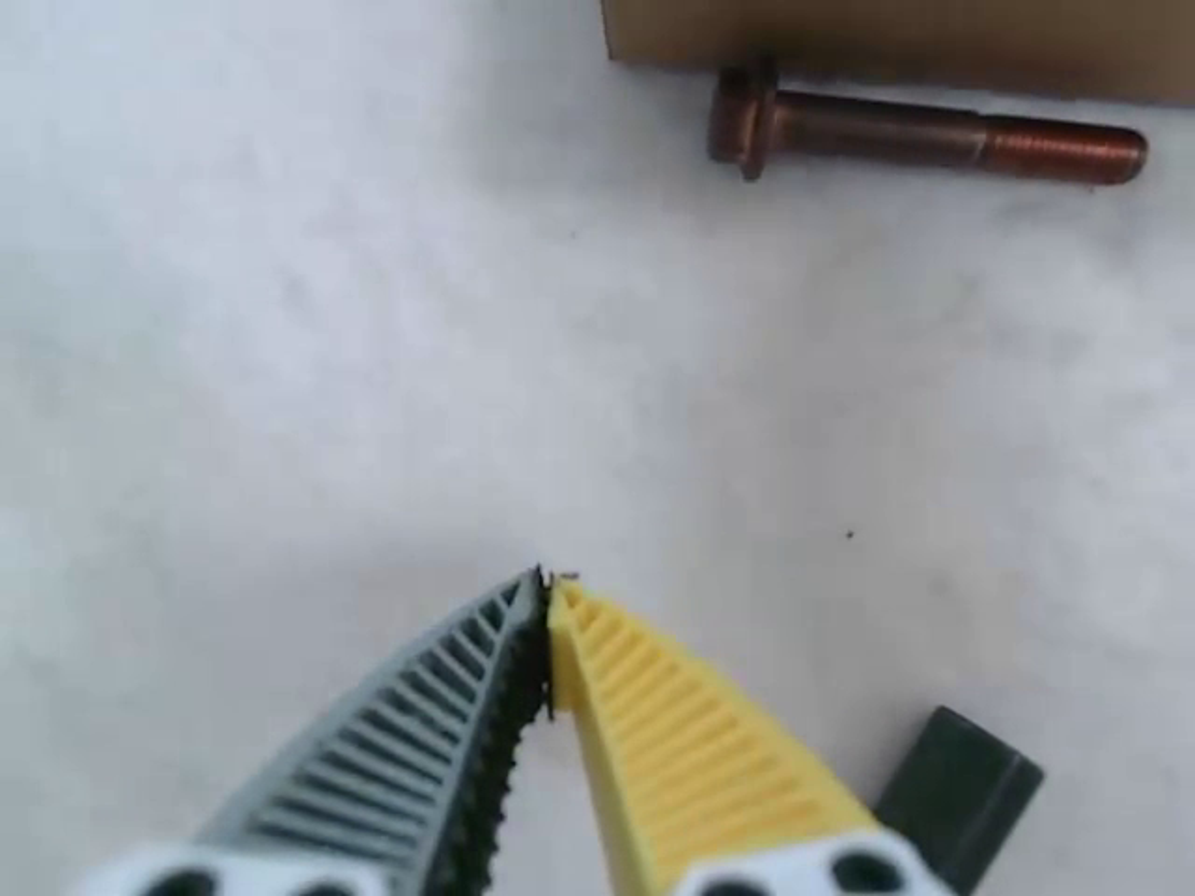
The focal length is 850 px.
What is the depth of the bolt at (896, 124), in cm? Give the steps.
Real size ≈ 6.9 cm
Opposite edges: (710, 122), (1123, 127)
Size in pixels = √((1123 − 710)² + (127 − 122)²) = 413 px
Distance from the camera = focal length × real size ÷ size in pixels = 850 × 6.9 ÷ 413 = 14.2 cm
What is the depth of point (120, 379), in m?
0.150
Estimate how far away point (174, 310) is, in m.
0.150
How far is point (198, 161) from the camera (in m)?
0.151
